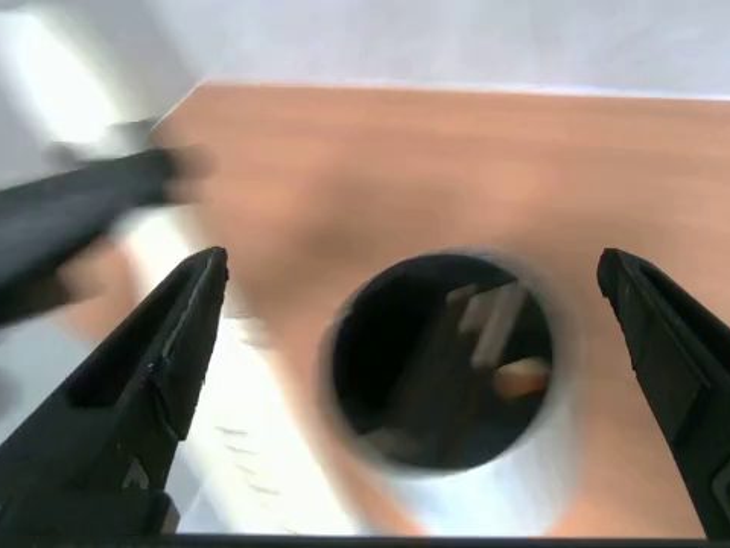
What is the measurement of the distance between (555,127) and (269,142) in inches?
19.86

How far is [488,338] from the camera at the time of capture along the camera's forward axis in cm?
29.2

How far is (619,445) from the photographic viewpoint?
1.360 feet

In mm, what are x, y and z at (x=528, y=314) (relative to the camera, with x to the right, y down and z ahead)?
(96, 23, 290)

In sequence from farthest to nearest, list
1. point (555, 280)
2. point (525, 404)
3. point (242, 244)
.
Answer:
point (242, 244) → point (555, 280) → point (525, 404)

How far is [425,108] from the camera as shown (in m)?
0.81

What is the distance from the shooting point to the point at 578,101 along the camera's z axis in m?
0.69

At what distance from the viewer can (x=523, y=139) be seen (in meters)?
0.69

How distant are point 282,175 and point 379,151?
175 mm

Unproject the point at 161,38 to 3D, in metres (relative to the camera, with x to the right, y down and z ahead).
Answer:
(-0.417, -0.484, 1.031)

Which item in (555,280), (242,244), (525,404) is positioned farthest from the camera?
(242,244)

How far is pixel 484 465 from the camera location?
24.8cm

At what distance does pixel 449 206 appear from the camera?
2.173 feet

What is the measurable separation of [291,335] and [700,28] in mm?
586

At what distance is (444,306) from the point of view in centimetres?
31.9

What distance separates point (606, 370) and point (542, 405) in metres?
0.24

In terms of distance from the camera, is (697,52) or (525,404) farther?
(697,52)

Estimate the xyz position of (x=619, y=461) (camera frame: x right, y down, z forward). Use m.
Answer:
(0.212, 0.156, 0.408)

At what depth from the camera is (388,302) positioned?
1.100 feet

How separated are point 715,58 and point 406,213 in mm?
403

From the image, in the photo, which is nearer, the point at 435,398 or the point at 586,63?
the point at 435,398

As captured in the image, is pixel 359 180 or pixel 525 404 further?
pixel 359 180

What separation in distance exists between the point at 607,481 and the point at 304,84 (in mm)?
844
